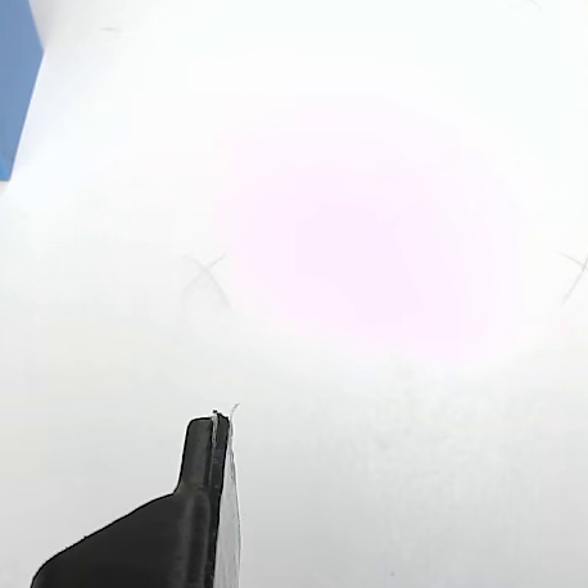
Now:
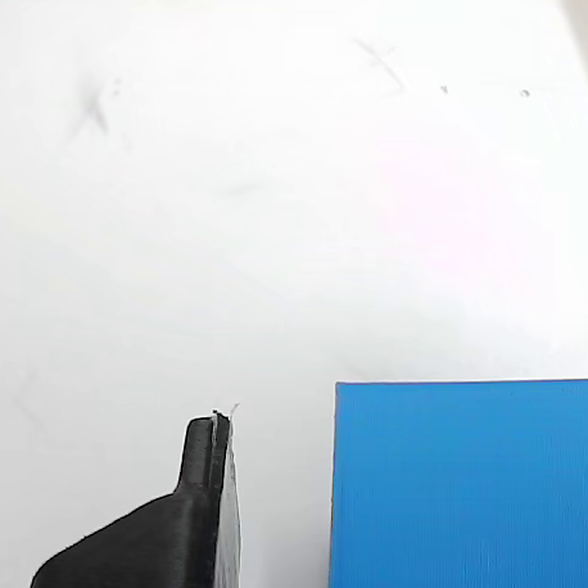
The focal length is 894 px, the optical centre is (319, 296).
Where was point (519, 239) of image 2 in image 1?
out of view
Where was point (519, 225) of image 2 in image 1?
out of view
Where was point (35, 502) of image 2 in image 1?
out of view
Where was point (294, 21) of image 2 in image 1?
out of view
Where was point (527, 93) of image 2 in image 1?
out of view
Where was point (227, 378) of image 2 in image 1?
out of view
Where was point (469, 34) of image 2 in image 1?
out of view
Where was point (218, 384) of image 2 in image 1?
out of view
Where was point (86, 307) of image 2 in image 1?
out of view
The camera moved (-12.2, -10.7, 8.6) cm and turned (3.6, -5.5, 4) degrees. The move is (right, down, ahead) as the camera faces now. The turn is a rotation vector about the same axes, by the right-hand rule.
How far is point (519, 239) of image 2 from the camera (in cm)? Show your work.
In image 1: out of view, so can't triangulate
Depth ≈ 22.1 cm
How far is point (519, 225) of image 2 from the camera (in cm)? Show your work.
In image 1: out of view, so can't triangulate
Depth ≈ 22.3 cm
